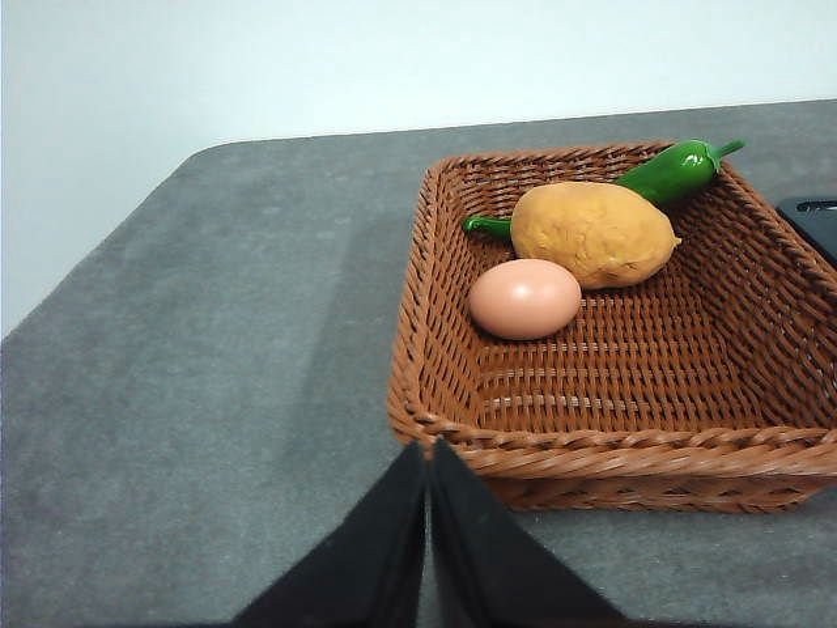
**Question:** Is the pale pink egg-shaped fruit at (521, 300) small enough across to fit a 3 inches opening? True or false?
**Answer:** True.

